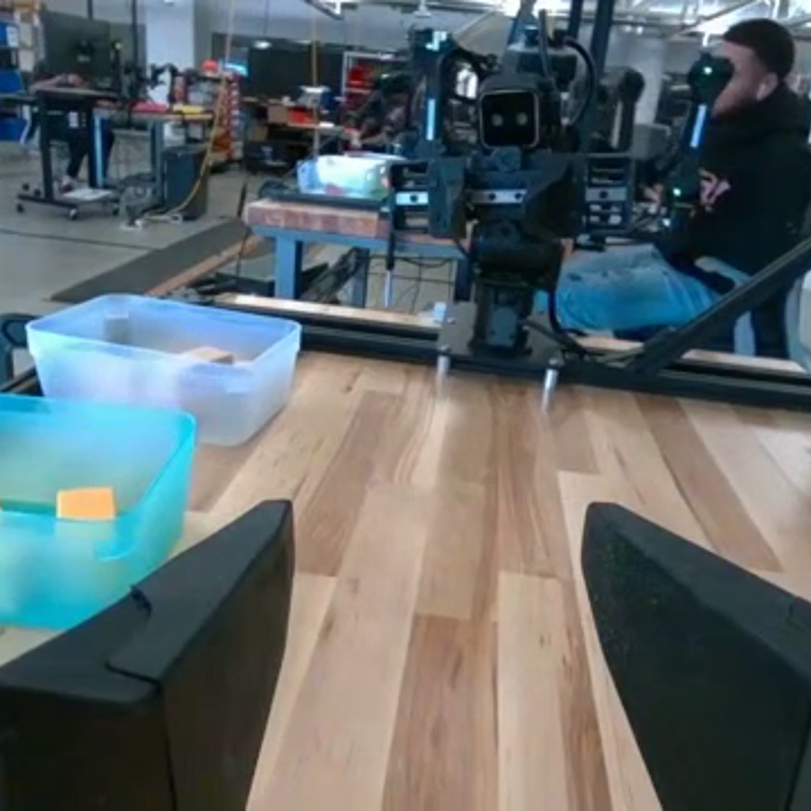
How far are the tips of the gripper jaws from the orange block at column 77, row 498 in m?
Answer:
0.338 m
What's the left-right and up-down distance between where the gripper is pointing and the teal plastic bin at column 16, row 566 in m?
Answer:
left: 0.176 m / down: 0.120 m
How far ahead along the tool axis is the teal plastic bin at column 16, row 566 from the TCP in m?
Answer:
0.185 m
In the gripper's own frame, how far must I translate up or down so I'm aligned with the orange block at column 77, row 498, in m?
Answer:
down: 0.124 m
